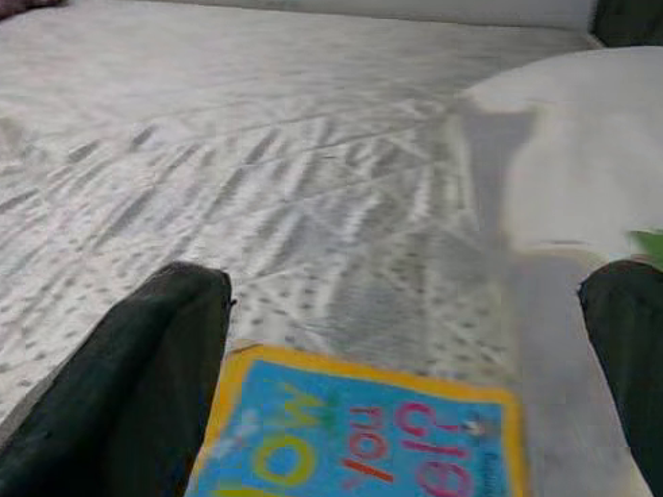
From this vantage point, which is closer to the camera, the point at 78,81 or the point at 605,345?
the point at 605,345

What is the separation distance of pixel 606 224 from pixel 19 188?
1.783 feet

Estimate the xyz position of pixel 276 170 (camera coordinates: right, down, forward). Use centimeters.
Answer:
(-6.0, -8.5, 60.6)

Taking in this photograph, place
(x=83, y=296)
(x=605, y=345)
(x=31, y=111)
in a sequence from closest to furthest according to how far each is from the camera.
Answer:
(x=605, y=345) → (x=83, y=296) → (x=31, y=111)

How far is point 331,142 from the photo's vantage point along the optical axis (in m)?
0.673

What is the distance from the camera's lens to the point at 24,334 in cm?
39.1

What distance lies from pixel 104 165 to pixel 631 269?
24.00 inches

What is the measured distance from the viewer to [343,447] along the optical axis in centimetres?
31.1

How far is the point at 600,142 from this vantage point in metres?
0.321

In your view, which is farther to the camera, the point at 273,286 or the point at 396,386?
the point at 273,286

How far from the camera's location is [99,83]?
0.855 meters

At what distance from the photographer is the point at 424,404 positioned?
13.29 inches

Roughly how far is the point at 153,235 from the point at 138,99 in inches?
14.82

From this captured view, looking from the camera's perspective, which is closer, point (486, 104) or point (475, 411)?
point (475, 411)

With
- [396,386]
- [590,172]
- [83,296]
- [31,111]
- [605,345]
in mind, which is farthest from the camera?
[31,111]

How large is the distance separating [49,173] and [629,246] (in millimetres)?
562

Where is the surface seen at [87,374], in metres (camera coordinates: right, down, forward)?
(-0.027, 0.014, 0.064)

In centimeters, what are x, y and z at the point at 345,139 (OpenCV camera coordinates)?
(1.8, -13.5, 68.1)

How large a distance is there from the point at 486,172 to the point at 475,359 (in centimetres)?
14.7

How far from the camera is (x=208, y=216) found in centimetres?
52.2

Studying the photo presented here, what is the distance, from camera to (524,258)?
0.308m

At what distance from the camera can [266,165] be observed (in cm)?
61.6

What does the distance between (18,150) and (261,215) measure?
0.321 m
